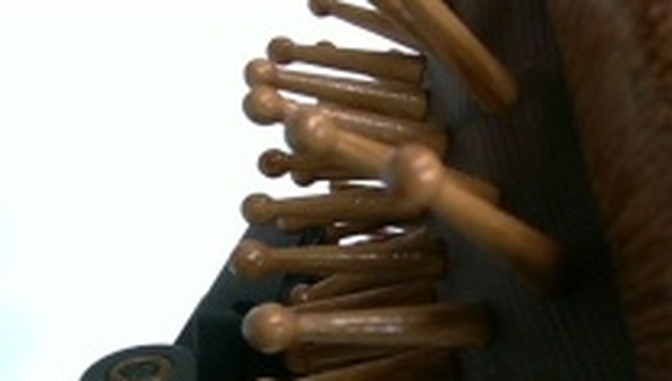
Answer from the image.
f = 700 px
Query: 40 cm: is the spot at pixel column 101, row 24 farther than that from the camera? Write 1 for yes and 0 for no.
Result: 0
